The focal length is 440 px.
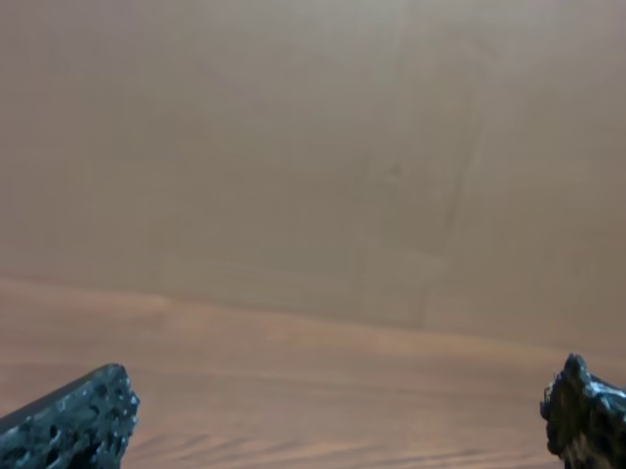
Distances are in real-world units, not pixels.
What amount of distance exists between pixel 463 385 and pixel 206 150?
444 millimetres

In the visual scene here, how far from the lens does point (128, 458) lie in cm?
35.6

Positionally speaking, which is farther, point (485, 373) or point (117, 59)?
point (485, 373)

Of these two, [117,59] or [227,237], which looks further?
[227,237]

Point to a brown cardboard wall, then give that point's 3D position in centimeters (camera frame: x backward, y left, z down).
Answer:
(349, 150), at (-59.5, -5.0, -11.4)

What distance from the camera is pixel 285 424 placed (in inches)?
16.72

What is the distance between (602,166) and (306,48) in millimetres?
475

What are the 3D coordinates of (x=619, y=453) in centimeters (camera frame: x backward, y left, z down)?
(-7.2, -5.3, 3.8)

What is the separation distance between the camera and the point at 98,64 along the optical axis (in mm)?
535

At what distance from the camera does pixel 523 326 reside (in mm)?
711

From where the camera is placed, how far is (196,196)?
590 millimetres

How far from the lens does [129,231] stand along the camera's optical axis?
59.4 cm

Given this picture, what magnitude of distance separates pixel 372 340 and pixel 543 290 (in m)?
0.310

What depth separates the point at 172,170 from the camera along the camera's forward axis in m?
0.578

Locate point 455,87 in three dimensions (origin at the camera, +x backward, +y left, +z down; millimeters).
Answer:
(-583, -193, -199)

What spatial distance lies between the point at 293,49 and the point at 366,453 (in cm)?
46.1

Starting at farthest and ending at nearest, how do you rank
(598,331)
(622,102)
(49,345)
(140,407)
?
(598,331), (622,102), (49,345), (140,407)

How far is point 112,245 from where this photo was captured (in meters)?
0.596
